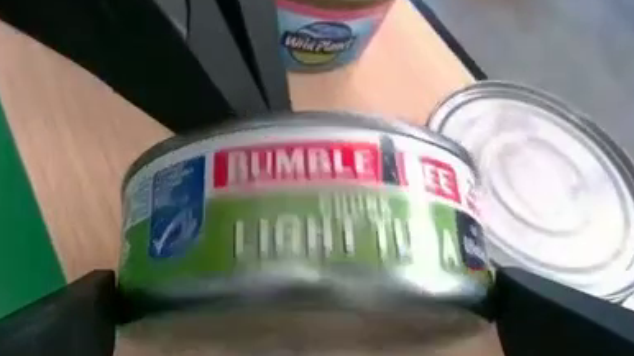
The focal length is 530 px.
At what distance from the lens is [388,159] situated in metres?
0.094

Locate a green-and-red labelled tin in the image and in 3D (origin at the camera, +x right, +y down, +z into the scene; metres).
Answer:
(299, 238), at (-0.003, 0.010, 0.085)

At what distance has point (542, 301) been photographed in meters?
0.093

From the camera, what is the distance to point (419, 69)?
0.806ft

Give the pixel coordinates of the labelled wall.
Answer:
(163, 223)

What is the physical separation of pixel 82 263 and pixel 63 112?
0.057 m

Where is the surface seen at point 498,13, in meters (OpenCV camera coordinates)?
(0.689, -0.631, 2.162)

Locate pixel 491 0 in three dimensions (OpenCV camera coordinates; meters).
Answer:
(0.675, -0.693, 2.197)

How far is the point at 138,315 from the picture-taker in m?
0.092

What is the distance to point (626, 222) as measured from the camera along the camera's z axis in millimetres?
193

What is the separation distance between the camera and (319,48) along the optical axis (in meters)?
0.212

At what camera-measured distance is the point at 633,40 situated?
235.1cm

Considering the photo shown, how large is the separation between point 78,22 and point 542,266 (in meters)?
0.148

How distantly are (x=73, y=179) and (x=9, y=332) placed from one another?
0.102m

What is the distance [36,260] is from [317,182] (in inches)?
10.32

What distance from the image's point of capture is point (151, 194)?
95mm

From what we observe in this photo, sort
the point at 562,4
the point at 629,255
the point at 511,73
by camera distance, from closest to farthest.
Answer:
the point at 629,255 → the point at 511,73 → the point at 562,4

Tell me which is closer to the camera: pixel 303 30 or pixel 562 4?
pixel 303 30

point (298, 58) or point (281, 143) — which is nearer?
point (281, 143)
